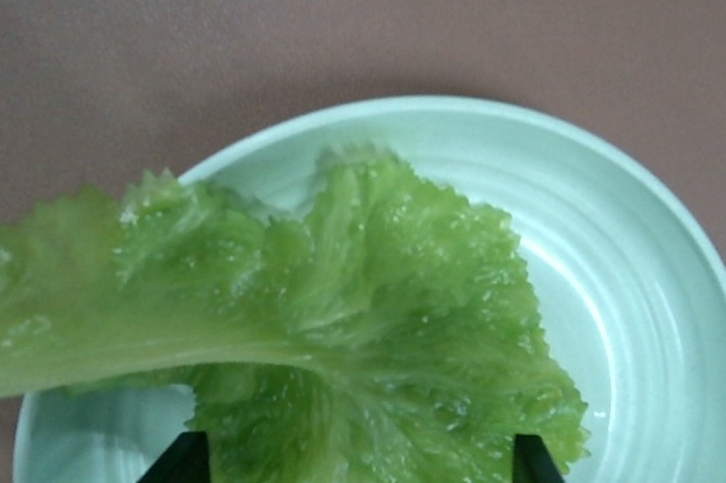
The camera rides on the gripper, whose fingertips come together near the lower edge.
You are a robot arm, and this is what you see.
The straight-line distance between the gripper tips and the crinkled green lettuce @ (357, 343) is 5.4cm.
